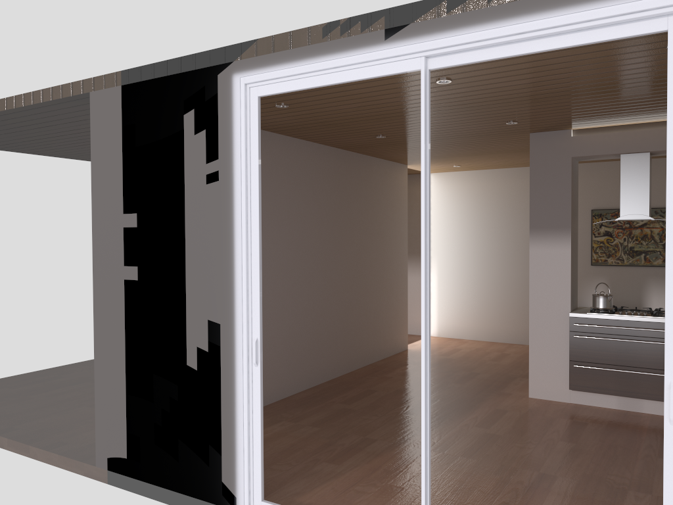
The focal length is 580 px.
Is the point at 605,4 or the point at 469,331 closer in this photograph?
the point at 605,4

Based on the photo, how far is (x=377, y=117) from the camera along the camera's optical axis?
509 cm

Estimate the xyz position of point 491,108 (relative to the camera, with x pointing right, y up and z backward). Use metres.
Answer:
(1.27, 1.18, -4.77)

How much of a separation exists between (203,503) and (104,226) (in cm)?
199

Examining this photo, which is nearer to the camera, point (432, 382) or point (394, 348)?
point (432, 382)

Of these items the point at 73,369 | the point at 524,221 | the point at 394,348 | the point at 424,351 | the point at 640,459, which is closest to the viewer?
the point at 424,351

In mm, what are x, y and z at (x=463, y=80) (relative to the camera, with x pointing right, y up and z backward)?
(846, 1150, -3899)

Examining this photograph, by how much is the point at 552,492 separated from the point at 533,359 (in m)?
2.32

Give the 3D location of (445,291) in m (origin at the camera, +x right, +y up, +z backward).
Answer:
(1.78, -0.64, -9.54)

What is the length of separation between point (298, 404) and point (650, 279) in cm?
529

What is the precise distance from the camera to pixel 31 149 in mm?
6834

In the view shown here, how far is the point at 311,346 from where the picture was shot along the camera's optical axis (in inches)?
253

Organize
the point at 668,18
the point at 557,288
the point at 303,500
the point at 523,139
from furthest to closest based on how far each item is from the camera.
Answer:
the point at 523,139 > the point at 557,288 > the point at 303,500 > the point at 668,18

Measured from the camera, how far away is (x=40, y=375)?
23.2 ft

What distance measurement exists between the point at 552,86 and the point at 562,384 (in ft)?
10.3

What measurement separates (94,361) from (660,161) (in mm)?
7426

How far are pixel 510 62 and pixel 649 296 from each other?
19.0 feet

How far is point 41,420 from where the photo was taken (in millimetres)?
5313

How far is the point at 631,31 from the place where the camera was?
2.40 metres

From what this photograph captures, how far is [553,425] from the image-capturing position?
5112 millimetres

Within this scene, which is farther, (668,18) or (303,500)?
(303,500)

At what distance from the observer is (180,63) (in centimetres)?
368

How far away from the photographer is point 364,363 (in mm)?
7459
